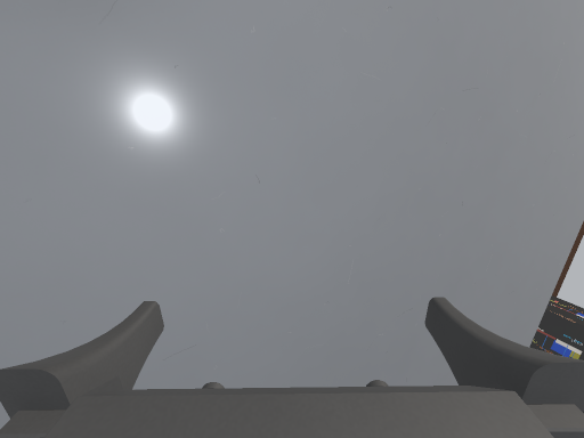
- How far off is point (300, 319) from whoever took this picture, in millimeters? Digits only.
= 204
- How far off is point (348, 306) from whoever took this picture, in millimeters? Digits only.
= 223
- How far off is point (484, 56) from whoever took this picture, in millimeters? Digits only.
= 211
